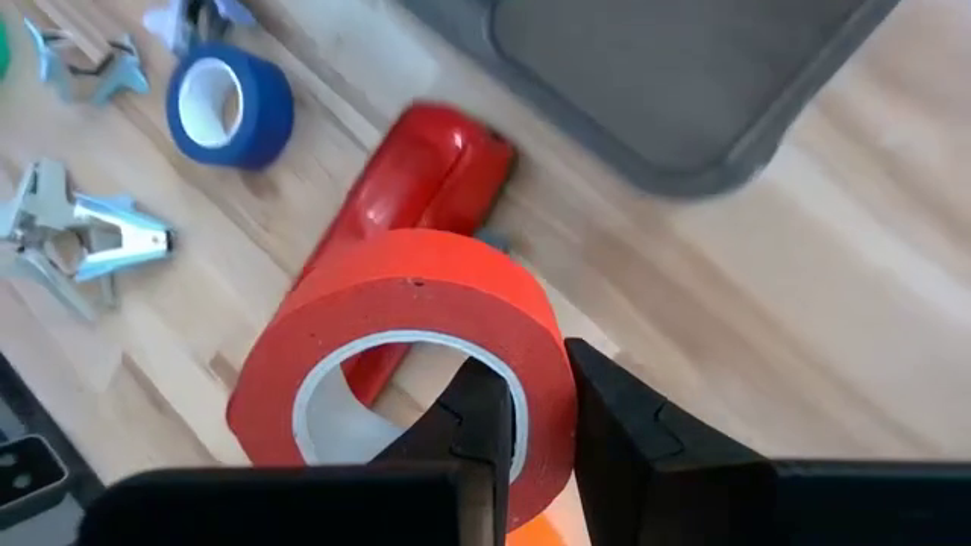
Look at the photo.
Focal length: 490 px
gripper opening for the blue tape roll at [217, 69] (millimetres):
65
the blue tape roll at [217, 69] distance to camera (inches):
9.6
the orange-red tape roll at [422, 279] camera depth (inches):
3.1
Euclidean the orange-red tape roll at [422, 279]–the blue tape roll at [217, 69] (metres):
0.234
